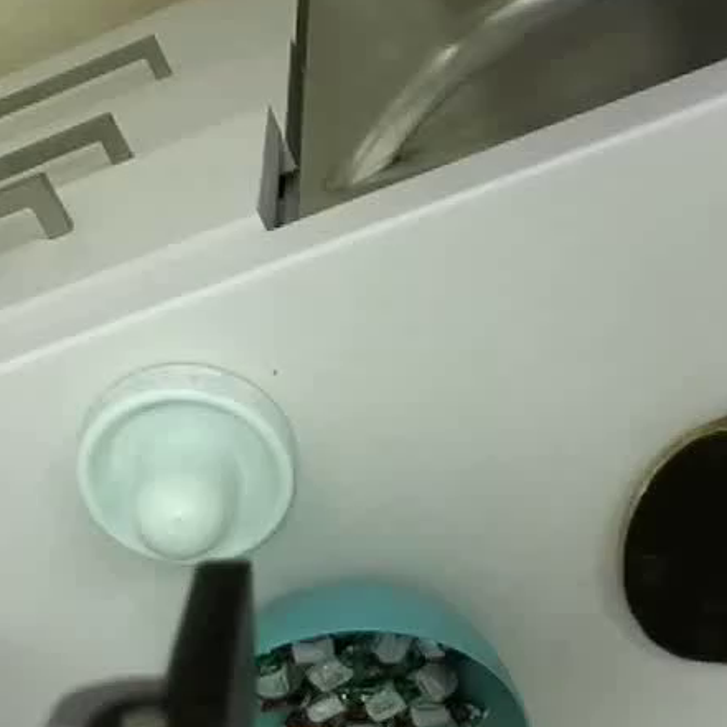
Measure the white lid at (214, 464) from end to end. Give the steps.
Real span: about 9.9 cm
Edges: (78, 464), (294, 464)
Span in pixels = 294 - 78 = 216 px
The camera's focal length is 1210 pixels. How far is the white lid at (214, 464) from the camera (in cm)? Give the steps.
Distance from the camera = focal length * real span / span in pixels = 1210 * 9.9 / 216 = 55.5 cm
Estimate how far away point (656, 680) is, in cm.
68.8
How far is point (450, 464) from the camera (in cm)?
59.2
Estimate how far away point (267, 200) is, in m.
0.589
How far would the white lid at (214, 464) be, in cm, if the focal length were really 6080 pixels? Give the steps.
Distance from the camera = focal length * real span / span in pixels = 6080 * 9.9 / 216 = 278.7 cm
